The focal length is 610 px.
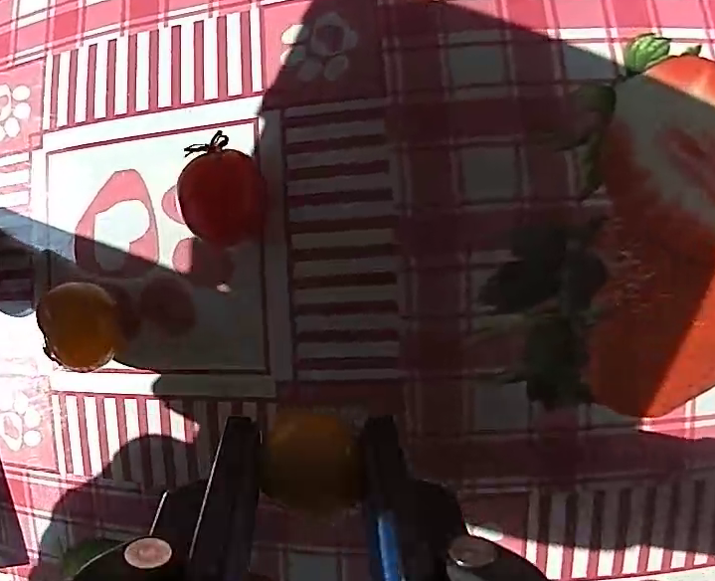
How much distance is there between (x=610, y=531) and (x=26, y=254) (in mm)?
171

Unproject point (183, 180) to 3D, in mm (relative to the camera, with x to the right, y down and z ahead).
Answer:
(-39, -25, 133)

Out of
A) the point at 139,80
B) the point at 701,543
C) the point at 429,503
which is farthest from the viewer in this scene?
the point at 139,80

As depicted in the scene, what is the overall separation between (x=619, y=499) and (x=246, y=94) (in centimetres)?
13.3

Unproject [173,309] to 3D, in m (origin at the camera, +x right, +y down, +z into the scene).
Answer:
(-0.046, 0.005, 0.148)

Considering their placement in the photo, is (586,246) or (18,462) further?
(18,462)

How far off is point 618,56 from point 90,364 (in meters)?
0.14

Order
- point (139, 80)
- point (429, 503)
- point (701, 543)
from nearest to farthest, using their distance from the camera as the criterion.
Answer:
point (429, 503), point (701, 543), point (139, 80)

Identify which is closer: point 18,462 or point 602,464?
point 602,464

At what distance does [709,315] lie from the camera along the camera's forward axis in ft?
0.41

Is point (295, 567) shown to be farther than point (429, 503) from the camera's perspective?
Yes

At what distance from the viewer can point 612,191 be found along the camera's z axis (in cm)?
13.0

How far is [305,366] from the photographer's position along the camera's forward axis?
5.59 inches

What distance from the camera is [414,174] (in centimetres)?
13.7

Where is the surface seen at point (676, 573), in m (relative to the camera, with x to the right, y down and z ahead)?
(0.081, 0.070, 0.127)

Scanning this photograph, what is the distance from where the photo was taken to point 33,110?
6.10 inches

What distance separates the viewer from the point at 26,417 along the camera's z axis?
157mm

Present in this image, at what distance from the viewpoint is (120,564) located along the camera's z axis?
0.226ft

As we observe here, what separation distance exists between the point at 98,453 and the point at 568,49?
158 mm

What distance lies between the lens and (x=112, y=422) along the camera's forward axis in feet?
0.50

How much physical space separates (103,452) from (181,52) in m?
0.11

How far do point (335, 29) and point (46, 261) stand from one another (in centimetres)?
10.0

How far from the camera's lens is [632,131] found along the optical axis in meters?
0.13
